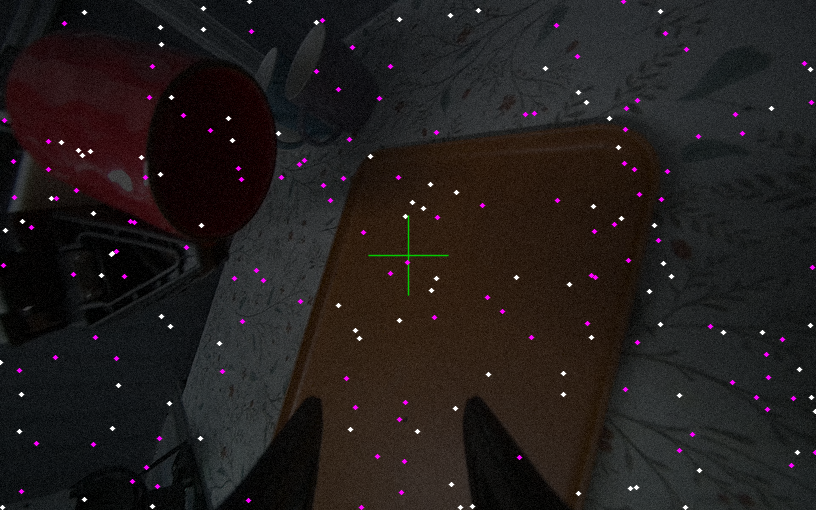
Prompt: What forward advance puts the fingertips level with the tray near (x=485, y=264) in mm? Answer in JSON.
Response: {"value_mm": 115}

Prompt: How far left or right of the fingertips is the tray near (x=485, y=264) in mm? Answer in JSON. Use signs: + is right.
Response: {"right_mm": 68}

